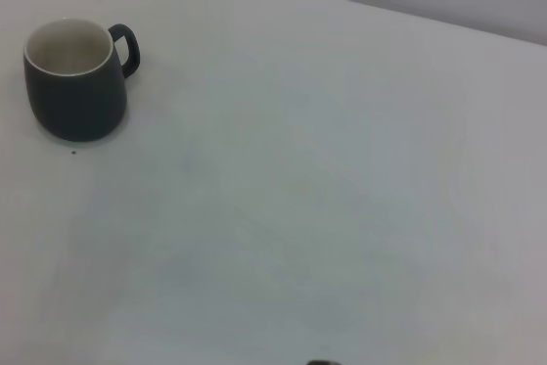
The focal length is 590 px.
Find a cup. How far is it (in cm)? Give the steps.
Position in the image: (82, 107)
Endpoints: (81, 20), (81, 141)
Size in pixels = 141 − 20 = 121 px
Physical size ≈ 11.3 cm
Depth = focal length × physical size ÷ size in pixels = 590 × 11.3 ÷ 121 = 55.1 cm
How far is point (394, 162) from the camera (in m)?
0.605
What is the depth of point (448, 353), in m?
0.500
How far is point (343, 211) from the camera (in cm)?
57.0
